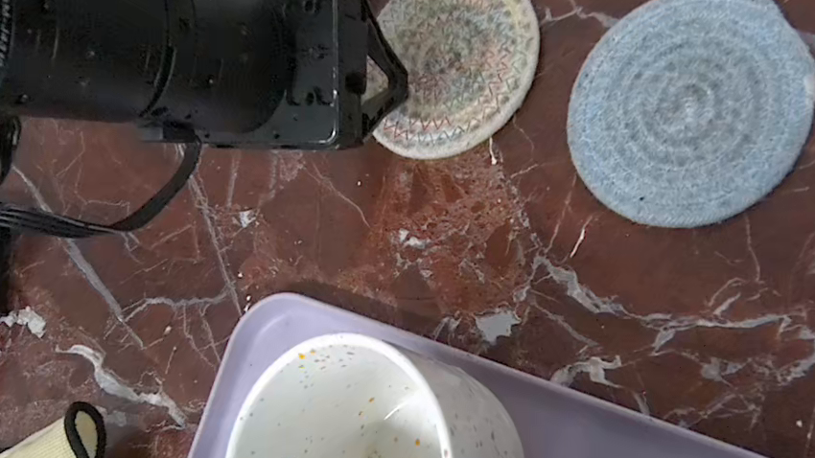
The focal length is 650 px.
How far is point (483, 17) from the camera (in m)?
0.341
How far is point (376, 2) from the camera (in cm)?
38.2
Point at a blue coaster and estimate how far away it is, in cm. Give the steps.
Pixel: (692, 98)
Opposite edges: (625, 17), (757, 200)
Apparent span = √((757 - 625)² + (200 - 17)²) = 226 px
Physical span ≈ 10.5 cm
Distance = focal length · physical span / apparent span = 650 · 10.5 / 226 = 30.2 cm
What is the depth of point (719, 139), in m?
0.277
